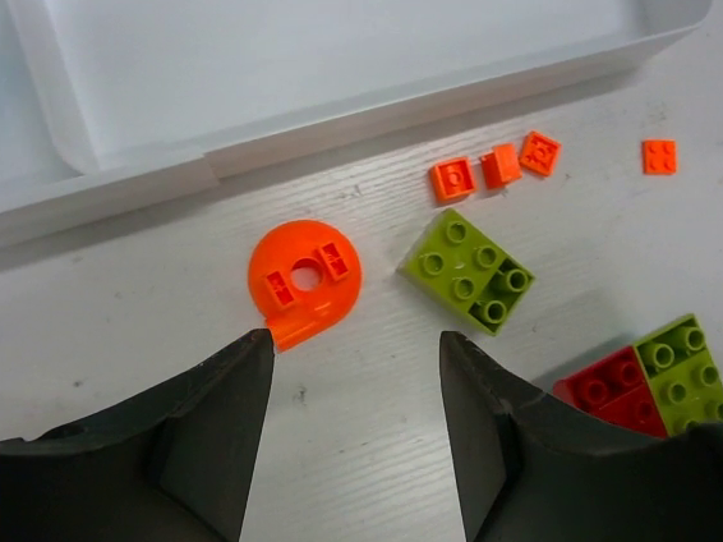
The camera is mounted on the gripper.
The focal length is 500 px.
**Question:** Camera's view: is leftward or rightward the way to push the lime green brick at pixel (454, 263) so it ends up touching the translucent orange round lego at pixel (309, 247)?
**Answer:** Leftward.

**Question:** Would cropping away the right half of this picture keep the part of the white tray at pixel (179, 82) in view?
**Answer:** Yes.

**Question:** In which direction, right or left, would the white tray at pixel (179, 82) travel across the frame if it were taken away from the middle?
**Answer:** Left.

**Question:** Suppose the translucent orange round lego at pixel (309, 247) and the lime green brick at pixel (454, 263) trade spots. Would the translucent orange round lego at pixel (309, 247) then be the one farther right in the image?
**Answer:** Yes.

